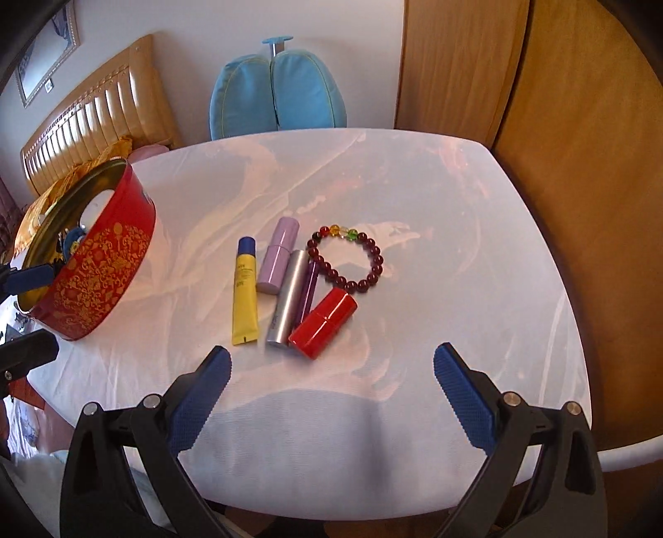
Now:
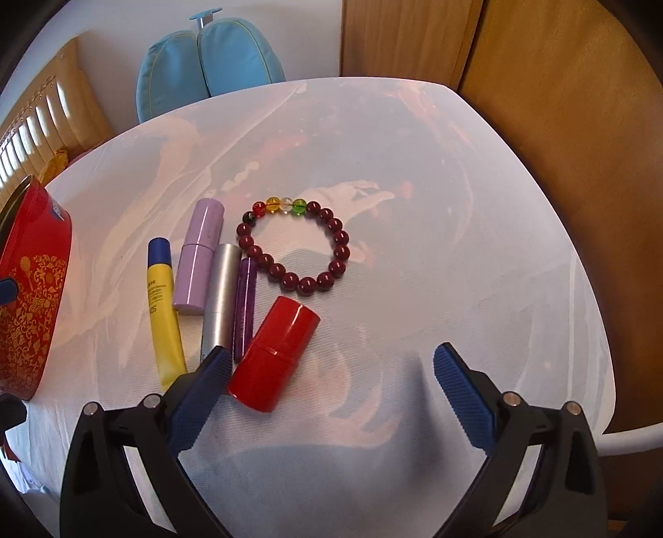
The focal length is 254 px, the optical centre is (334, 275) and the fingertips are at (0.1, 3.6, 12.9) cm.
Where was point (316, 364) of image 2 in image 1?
[349, 337]
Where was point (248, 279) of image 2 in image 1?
[312, 276]
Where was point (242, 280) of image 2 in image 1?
[308, 276]
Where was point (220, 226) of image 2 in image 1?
[295, 238]
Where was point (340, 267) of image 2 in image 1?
[374, 278]
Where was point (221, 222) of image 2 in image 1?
[296, 235]
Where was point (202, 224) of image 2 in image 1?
[284, 233]
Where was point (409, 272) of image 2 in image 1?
[421, 289]
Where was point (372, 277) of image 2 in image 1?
[395, 288]
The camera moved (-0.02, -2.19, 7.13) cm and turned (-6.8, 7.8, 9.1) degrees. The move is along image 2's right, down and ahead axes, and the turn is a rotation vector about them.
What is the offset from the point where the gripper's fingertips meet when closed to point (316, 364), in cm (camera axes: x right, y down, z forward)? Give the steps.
In image 1: (349, 337)
Lens distortion: small
Corrected for the turn = (349, 337) rotated by (6.8, -7.8, -9.1) degrees = (322, 305)
Shift in y = 305 - 364 = -59 px
Pixels from centre = 305 - 275 = 30 px
Depth = (focal length * move down - pixels from centre * move ahead) / shift = (254 * (-2.19) - 30 * 7.13) / (-59) = (-556.26 - 213.9) / (-59) = -770.16 / (-59) = 13.1 cm
Right of the camera ≈ -1.0 cm
Down from the camera ≈ 4.8 cm
From the fingertips = (right, down, depth) - fingertips = (-1.0, 4.8, 13.1) - (0.1, 3.6, 12.9) = (-1.1, 1.2, 0.2) cm
If I closed now, would that point be between the fingertips? maybe
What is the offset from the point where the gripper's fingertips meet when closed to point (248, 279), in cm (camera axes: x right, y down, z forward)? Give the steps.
In image 1: (312, 276)
Lens distortion: too large to triangulate
Estimated depth ≈ 13.7 cm
Right of the camera ≈ -4.8 cm
Down from the camera ≈ 0.2 cm
From the fingertips = (right, down, depth) - fingertips = (-4.8, 0.2, 13.7) - (0.1, 3.6, 12.9) = (-4.9, -3.4, 0.8) cm
If I closed now, would that point be between the fingertips? no
